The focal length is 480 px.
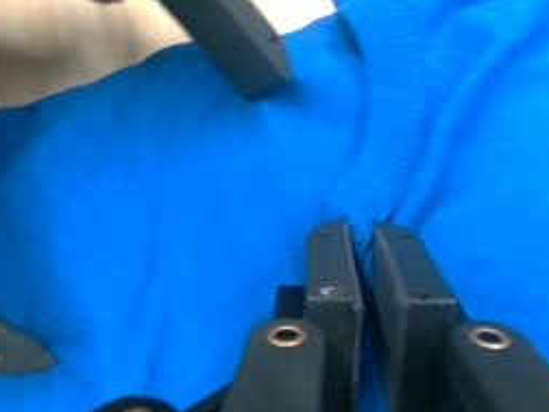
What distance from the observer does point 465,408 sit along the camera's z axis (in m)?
0.063

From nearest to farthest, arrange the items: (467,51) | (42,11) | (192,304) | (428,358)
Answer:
(428,358), (192,304), (467,51), (42,11)

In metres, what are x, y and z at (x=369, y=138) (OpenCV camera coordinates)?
(0.023, -0.016, 0.115)

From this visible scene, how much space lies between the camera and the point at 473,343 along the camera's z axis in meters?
0.064

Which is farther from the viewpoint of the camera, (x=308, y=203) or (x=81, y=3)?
(x=81, y=3)

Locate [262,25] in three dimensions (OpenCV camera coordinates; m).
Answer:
(-0.003, -0.050, 0.133)

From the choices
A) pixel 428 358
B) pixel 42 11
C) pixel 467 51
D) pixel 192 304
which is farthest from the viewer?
pixel 42 11

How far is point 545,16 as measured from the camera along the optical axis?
0.127 metres

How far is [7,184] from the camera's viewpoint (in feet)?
0.414

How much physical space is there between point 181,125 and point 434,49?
75mm

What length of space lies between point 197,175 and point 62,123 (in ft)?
0.176

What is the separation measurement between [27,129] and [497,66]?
0.136 m

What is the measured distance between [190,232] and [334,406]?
53 millimetres

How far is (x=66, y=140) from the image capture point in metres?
0.143

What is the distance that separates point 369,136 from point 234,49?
0.049 meters

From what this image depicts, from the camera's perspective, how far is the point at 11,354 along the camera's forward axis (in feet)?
0.316

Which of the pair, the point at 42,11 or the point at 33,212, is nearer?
the point at 33,212

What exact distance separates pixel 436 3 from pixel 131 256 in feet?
0.348

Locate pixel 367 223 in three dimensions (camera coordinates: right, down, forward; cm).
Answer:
(2.0, 0.4, 10.2)

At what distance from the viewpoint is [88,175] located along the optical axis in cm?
12.4

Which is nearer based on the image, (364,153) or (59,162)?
(364,153)

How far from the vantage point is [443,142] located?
0.111 metres

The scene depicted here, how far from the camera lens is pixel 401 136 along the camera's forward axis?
0.112 m
